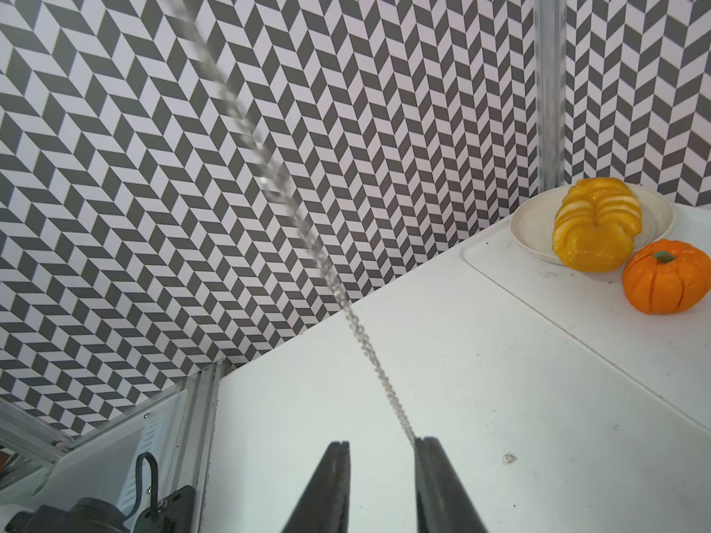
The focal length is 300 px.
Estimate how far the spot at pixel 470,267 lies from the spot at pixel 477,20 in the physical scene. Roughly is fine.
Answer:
about 34 centimeters
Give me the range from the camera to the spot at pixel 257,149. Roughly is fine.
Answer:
about 43 centimeters
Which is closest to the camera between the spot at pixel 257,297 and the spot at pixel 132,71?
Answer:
the spot at pixel 132,71
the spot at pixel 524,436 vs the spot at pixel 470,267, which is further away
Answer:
the spot at pixel 470,267
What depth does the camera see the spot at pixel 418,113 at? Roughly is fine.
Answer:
about 47 centimeters
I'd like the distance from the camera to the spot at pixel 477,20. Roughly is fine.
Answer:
about 44 centimeters
